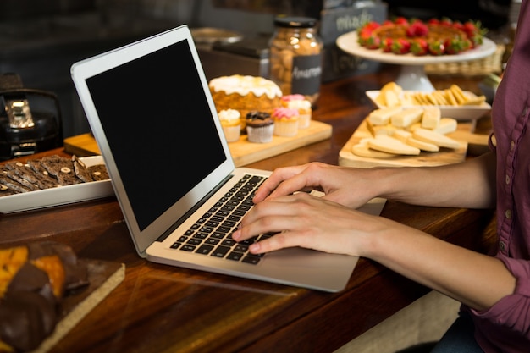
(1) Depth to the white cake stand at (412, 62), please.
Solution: roughly 73.9 in
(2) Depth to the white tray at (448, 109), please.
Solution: roughly 67.2 in
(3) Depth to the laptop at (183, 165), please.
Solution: roughly 51.8 in
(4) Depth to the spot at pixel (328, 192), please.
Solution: roughly 52.9 in
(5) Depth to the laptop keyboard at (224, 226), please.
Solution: roughly 50.3 in
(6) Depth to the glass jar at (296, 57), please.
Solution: roughly 69.8 in
